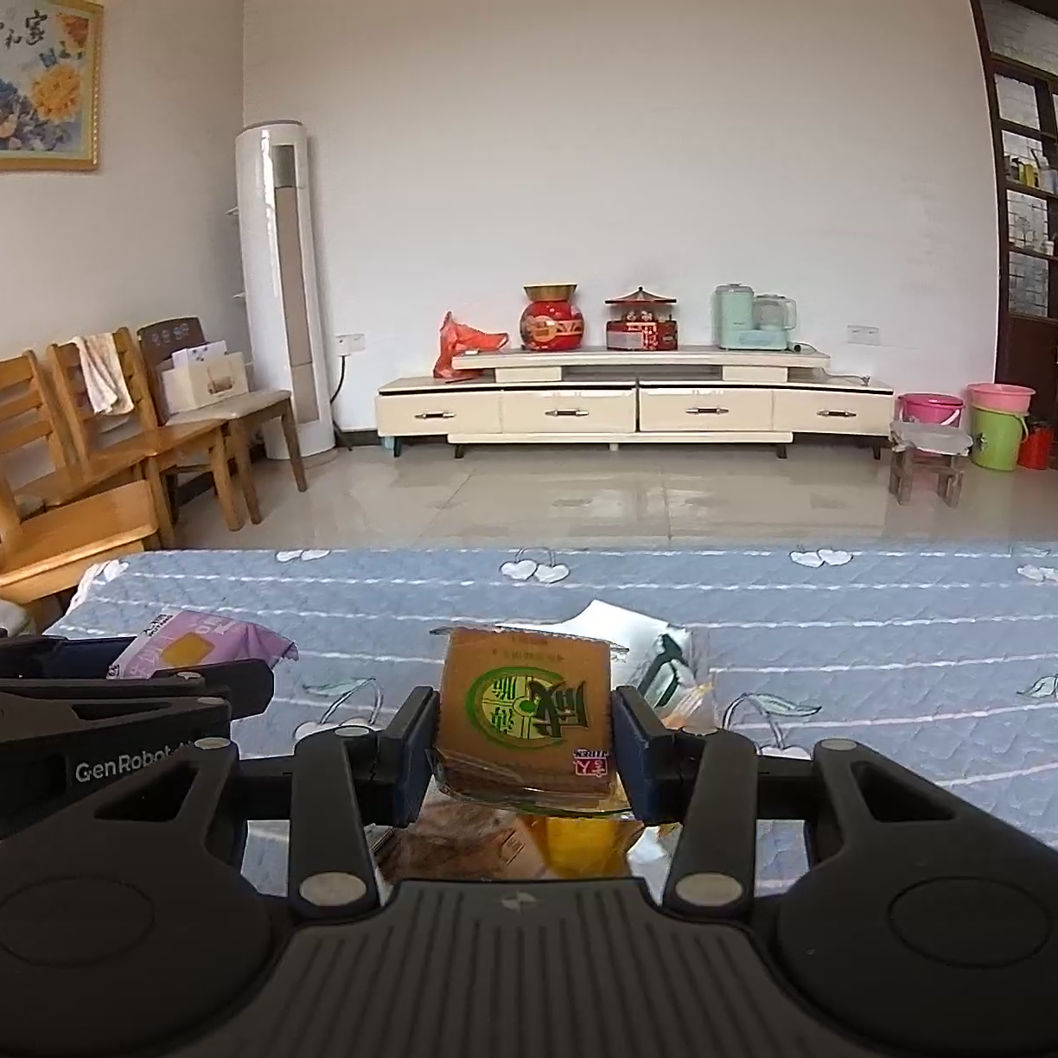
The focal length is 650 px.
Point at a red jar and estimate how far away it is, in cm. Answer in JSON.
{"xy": [552, 316], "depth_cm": 246.6}
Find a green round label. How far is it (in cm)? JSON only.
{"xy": [526, 718], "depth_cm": 11.8}
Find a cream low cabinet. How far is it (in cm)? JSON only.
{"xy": [639, 407], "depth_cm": 246.4}
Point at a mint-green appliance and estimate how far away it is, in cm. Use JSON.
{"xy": [742, 316], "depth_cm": 235.6}
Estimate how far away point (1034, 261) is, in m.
2.070
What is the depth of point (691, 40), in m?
1.965
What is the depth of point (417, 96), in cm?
221.3
